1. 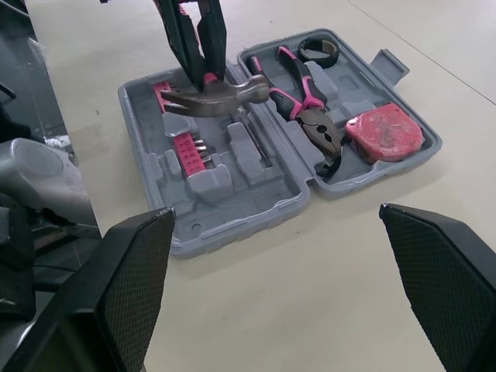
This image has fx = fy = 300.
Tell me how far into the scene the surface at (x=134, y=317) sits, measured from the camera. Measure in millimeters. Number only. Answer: 68
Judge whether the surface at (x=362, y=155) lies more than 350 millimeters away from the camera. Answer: Nope.
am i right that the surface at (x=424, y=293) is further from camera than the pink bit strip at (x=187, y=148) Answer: Nope.
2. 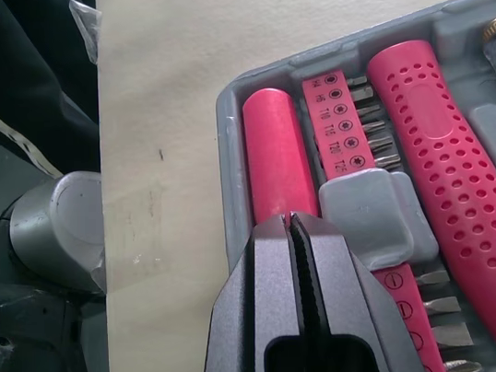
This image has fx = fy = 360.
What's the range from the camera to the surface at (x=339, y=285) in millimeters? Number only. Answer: 65
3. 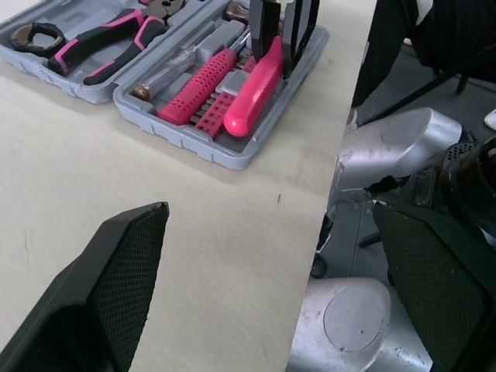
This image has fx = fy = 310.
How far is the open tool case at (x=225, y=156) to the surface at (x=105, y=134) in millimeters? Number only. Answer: 99
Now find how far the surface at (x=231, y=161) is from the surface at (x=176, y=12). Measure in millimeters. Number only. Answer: 195
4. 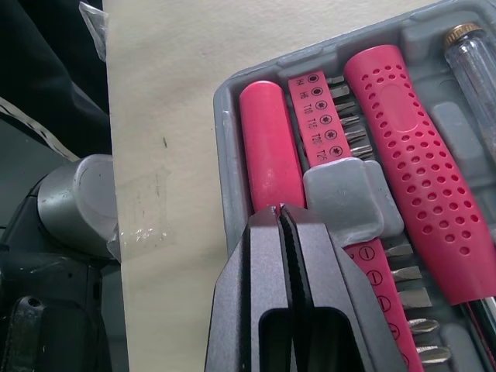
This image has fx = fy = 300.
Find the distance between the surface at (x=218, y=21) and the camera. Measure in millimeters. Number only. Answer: 196
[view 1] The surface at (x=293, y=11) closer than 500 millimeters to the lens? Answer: Yep.
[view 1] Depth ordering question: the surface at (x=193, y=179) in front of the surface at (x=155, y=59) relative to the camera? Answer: Yep.
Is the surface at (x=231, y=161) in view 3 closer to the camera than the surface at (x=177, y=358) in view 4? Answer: Nope.
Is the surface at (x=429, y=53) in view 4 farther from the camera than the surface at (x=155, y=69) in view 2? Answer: Nope.
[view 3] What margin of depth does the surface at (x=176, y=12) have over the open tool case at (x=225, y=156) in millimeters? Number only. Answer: 96
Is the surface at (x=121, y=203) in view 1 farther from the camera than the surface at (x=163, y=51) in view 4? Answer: Yep.
